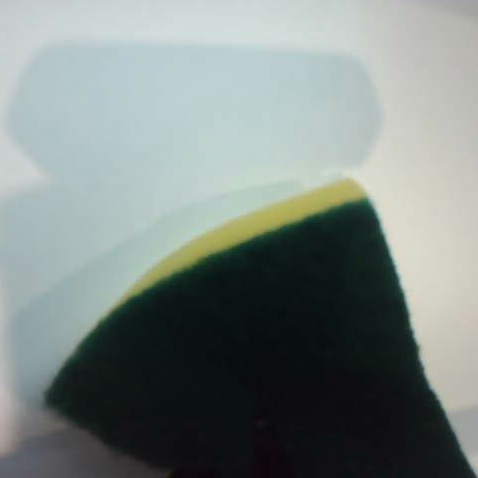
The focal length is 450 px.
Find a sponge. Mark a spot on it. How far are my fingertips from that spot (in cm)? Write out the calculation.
Where the fingertips would meet: pixel (242, 421), depth ≈ 9.5 cm
Sponge: pixel (259, 356), depth ≈ 8.0 cm
Ahead = object depth - fingertip depth = 8.0 - 9.5 = -1.5 cm
Right of the fingertips ≈ 0.5 cm
Down from the fingertips ≈ -1.8 cm
Distance = √(ahead² + right² + down²) = √((-1.5)² + 0.5² + (-1.8)²) = 2.4 cm
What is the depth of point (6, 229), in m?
0.089
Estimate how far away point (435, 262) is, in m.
0.120
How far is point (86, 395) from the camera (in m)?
0.074
